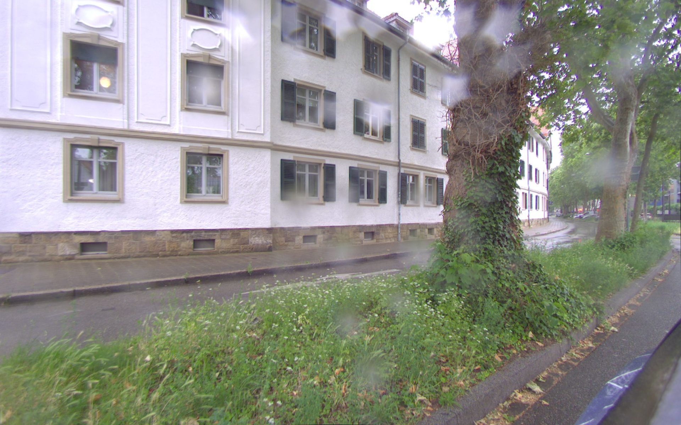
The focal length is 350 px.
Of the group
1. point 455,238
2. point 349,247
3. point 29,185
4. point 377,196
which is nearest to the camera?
point 455,238

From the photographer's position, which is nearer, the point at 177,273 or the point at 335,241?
the point at 177,273

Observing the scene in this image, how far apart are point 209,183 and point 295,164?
127 inches

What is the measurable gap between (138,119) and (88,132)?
4.57 ft

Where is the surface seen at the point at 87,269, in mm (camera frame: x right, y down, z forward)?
(-6272, 1488, 8877)

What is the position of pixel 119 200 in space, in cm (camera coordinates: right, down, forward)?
(-667, -25, 1086)

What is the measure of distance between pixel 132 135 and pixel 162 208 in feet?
7.69

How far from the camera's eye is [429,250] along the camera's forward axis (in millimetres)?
4629

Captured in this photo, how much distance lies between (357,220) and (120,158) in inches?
367

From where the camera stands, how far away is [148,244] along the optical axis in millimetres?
11132

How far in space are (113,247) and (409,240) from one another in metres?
12.6

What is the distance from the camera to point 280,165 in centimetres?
1336

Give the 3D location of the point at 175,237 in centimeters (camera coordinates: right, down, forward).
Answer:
(-521, 92, 1144)

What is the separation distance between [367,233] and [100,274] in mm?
10697

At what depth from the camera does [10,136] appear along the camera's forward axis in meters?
9.81

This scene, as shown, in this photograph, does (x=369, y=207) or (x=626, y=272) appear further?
(x=369, y=207)

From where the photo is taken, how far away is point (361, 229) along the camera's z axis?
1580 cm

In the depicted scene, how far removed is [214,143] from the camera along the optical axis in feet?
39.4

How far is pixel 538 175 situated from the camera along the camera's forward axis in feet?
128

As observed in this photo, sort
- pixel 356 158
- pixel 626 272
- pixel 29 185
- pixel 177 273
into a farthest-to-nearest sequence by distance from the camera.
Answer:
1. pixel 356 158
2. pixel 29 185
3. pixel 177 273
4. pixel 626 272

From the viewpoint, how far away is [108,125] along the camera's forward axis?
10.7 m

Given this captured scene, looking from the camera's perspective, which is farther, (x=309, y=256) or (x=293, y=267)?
(x=309, y=256)

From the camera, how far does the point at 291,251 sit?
41.9ft
